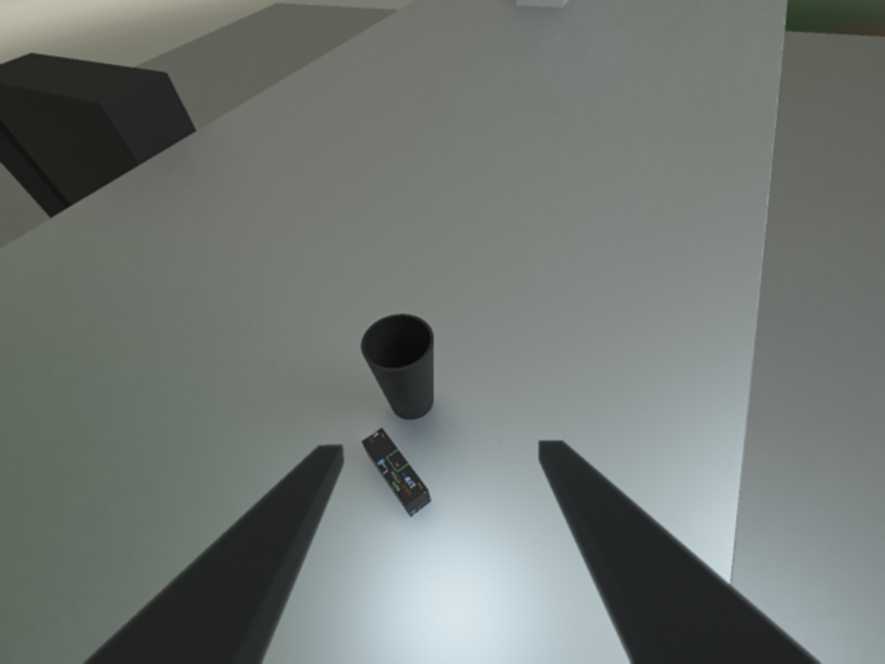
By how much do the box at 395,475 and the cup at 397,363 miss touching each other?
About 26 mm.
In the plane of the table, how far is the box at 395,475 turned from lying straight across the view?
About 53 deg.
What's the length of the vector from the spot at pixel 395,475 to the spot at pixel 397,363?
About 116 mm.
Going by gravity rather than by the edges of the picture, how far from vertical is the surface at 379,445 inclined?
About 90 deg.
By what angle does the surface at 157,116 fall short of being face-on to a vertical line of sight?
About 90 deg.
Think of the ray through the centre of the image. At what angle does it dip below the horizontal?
About 49 deg.
